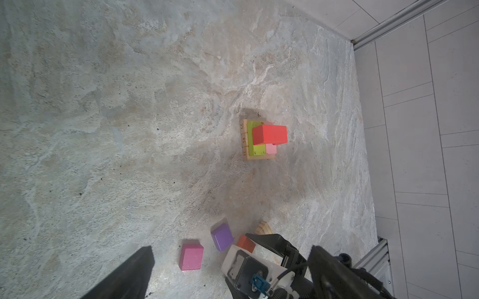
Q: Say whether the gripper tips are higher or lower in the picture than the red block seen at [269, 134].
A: Lower
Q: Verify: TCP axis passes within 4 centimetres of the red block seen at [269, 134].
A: No
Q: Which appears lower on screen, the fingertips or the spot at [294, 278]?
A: The spot at [294, 278]
